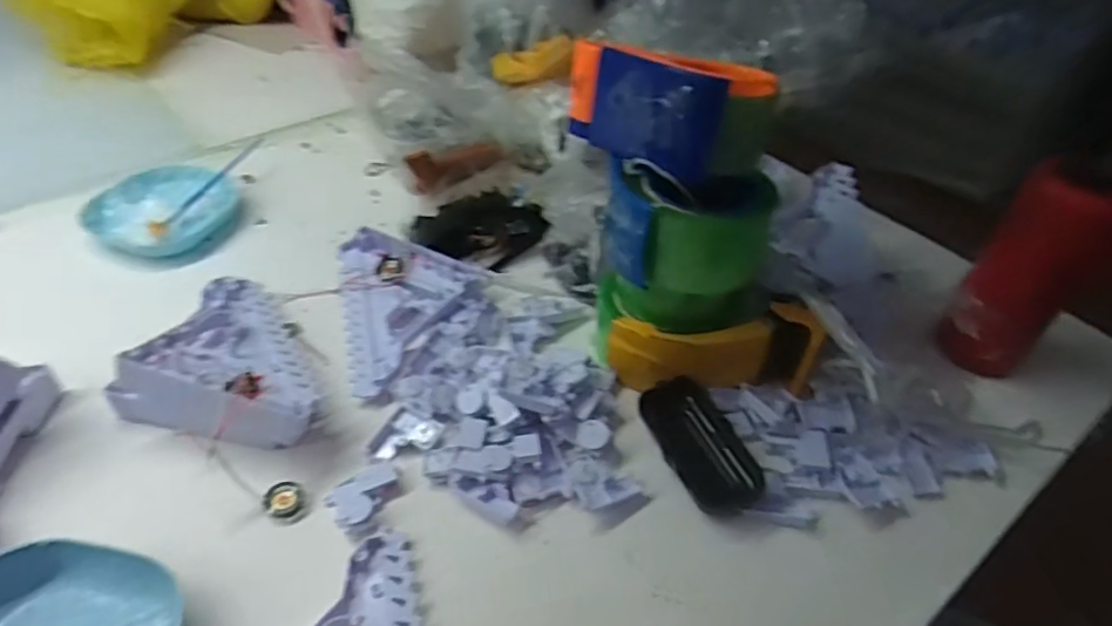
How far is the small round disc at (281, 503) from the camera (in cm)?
47.1
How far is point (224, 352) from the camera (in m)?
0.48
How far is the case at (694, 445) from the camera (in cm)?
50.8
